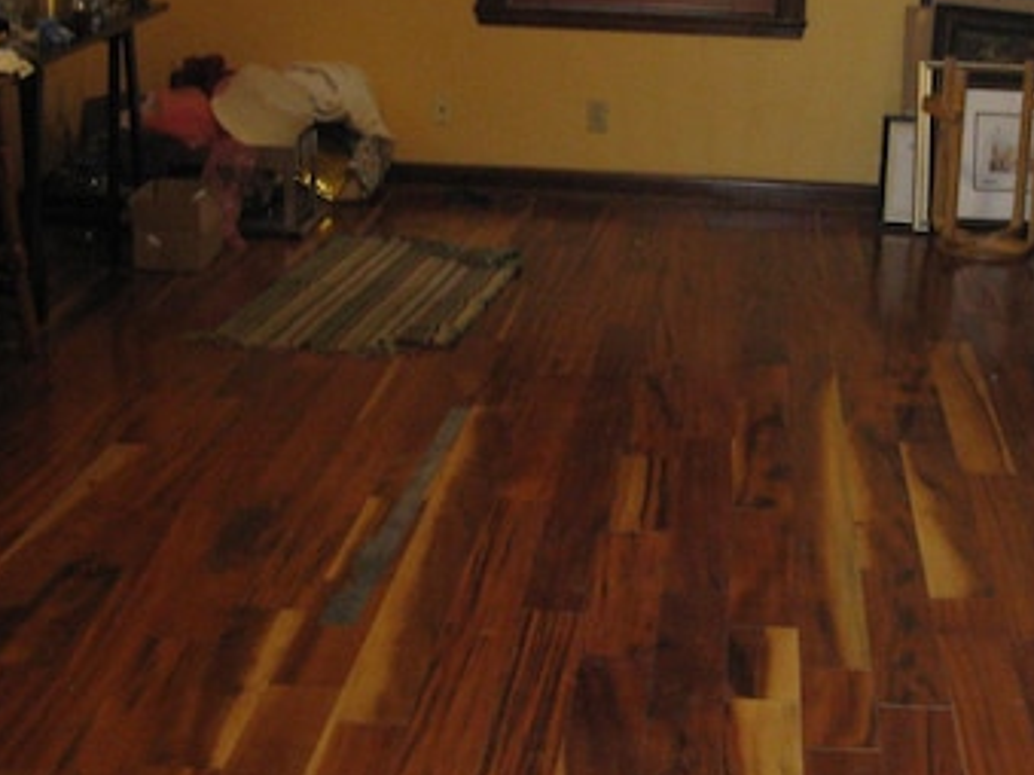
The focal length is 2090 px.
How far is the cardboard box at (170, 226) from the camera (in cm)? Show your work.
Edge pixels: (128, 224), (223, 224)
True span ≈ 27.8 cm
Span in pixels = 223 − 128 = 95 px
Distance = focal length × true span ÷ span in pixels = 2090 × 27.8 ÷ 95 = 611.6 cm
